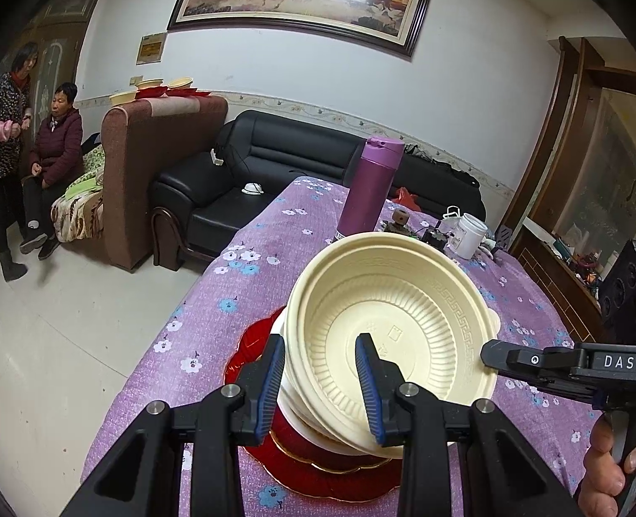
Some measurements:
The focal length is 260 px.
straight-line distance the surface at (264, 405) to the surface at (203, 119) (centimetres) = 170.2
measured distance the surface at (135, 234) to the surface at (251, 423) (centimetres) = 146.2
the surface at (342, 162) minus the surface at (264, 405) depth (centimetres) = 144.6
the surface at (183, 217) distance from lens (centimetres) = 116.2
